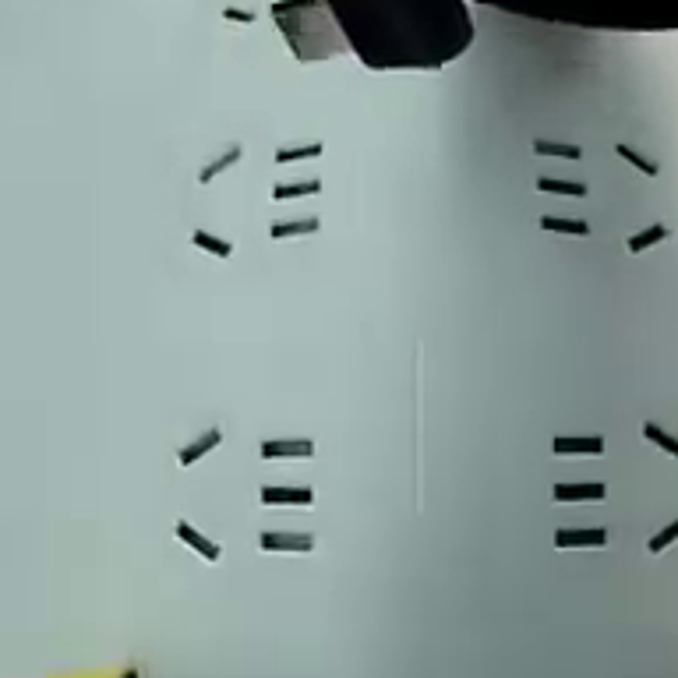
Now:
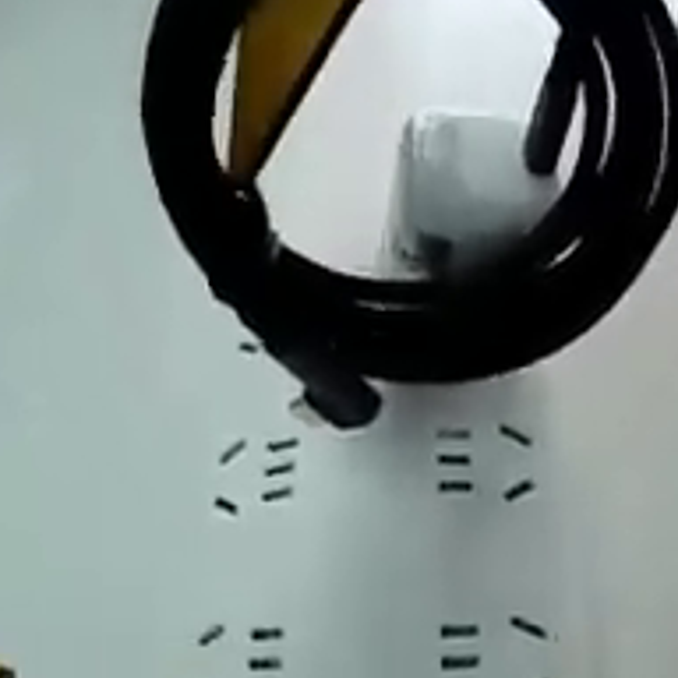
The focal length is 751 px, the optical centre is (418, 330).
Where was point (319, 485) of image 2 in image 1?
[363, 207]
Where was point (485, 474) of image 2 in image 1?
[603, 211]
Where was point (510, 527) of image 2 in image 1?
[636, 290]
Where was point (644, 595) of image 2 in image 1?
out of view
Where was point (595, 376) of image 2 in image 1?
out of view
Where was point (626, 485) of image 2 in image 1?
out of view
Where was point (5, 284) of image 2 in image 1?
out of view
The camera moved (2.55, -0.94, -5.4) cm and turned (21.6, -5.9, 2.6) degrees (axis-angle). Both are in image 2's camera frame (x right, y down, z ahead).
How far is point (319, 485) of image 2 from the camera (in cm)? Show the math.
Same point in image 1: (363, 207)
Lens distortion: small
With the camera's turn undone = (363, 207) rotated by (-21.6, 5.9, -2.6) degrees = (442, 495)
Disparity in x = 442 - 319 = 123 px
Pixels from centre = 442 - 418 = 24 px
Depth = (focal length × move right - pixels from centre × move ahead) / disparity = (751 × 2.55 - 24 × (-5.4)) / 123 = (1915.05 - (-129.6)) / 123 = 2044.65 / 123 = 16.6 cm
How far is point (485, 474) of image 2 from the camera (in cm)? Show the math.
Same point in image 1: (603, 211)
Lens distortion: small
With the camera's turn undone = (603, 211) rotated by (-21.6, 5.9, -2.6) degrees = (691, 488)
Disparity in x = 691 - 485 = 206 px
Pixels from centre = 691 - 418 = 273 px
Depth = (focal length × move right - pixels from centre × move ahead) / disparity = (751 × 2.55 - 273 × (-5.4)) / 206 = (1915.05 - (-1474.2)) / 206 = 3389.25 / 206 = 16.5 cm
